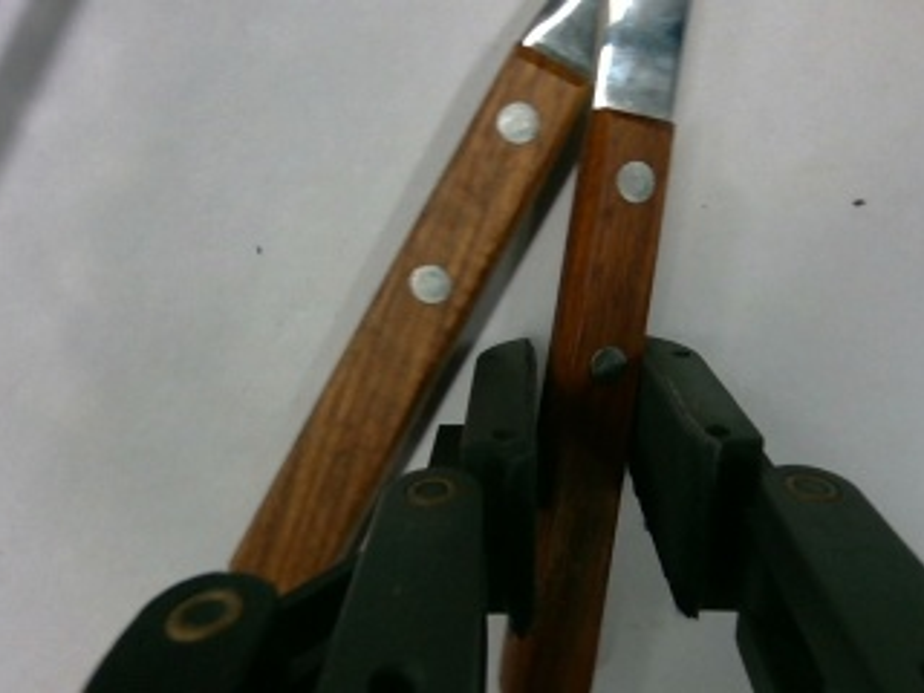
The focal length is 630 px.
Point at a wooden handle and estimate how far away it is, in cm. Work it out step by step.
Pixel: (397, 353)
Endpoints: (370, 303), (451, 347)
Apparent size = √((451 − 370)² + (347 − 303)²) = 92 px
Physical size ≈ 1.4 cm
Depth = focal length × physical size / apparent size = 630 × 1.4 / 92 = 9.6 cm
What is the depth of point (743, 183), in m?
0.102
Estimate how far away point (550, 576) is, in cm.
8.6
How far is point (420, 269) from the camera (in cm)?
9.4
